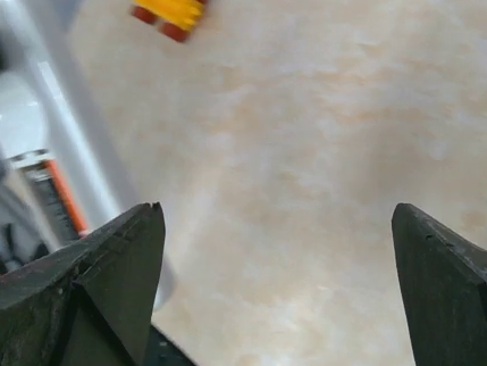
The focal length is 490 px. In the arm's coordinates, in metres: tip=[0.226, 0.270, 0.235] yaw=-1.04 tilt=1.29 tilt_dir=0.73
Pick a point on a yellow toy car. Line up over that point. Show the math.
Yellow toy car: pixel (168, 5)
Going straight down, the gripper lands at: (464, 275)
Error right in the image: about -0.257 m
Error up in the image: about 0.284 m
Image right, in the arm's axes = (cos(yaw), sin(yaw)) = (cos(-1.04), sin(-1.04)) = (0.506, -0.862)
Image up, in the arm's axes = (-sin(yaw), cos(yaw)) = (0.862, 0.506)
Move = error right * image right + error up * image up = -0.257 * (0.506, -0.862) + 0.284 * (0.862, 0.506) = (0.115, 0.365) m
Goal = tip + move = (0.226, 0.270) + (0.115, 0.365) = (0.341, 0.635) m
Length of the move = sqrt(0.115^2 + 0.365^2) = 0.383 m
Lined up before moving (within 0.02 m)? 0.383 >= 0.02, so no
